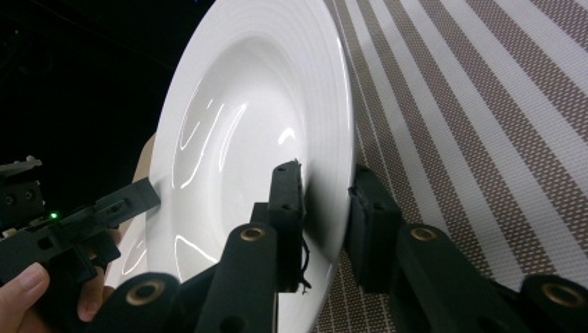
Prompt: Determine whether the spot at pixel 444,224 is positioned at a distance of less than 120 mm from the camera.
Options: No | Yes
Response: No

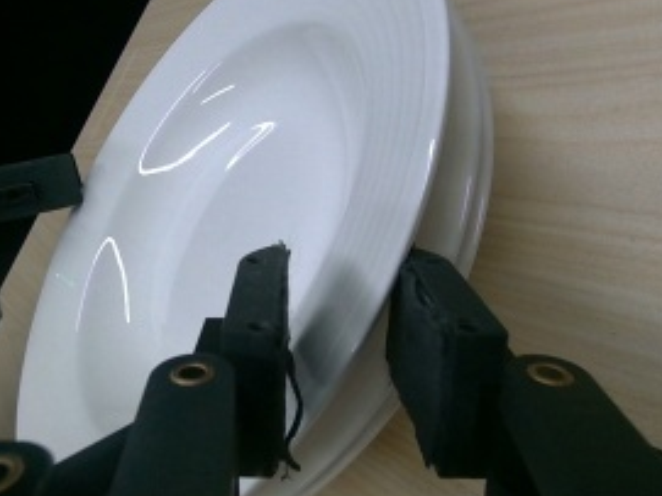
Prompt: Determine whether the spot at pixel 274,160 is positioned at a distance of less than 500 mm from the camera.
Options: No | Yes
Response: Yes

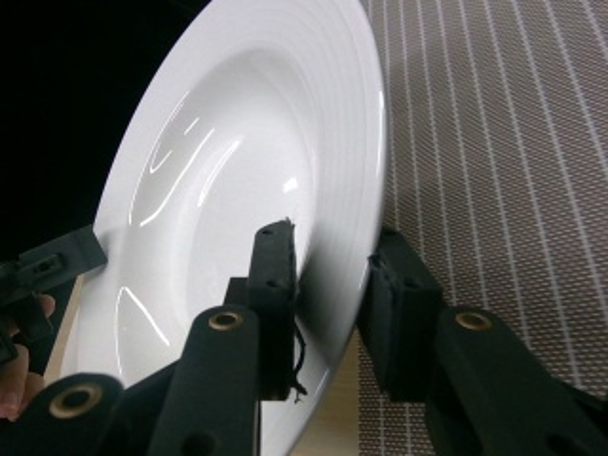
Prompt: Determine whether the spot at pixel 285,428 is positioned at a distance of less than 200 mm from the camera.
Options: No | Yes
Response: Yes

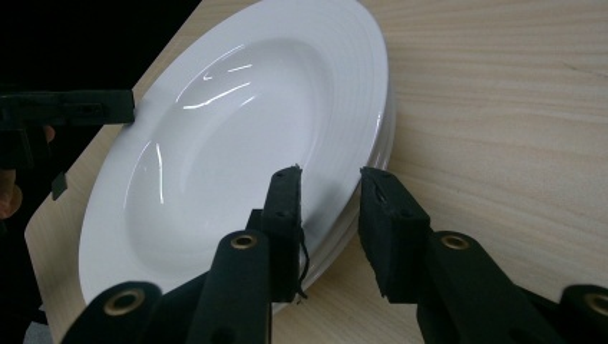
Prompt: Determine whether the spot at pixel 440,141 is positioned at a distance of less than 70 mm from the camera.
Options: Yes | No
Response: No

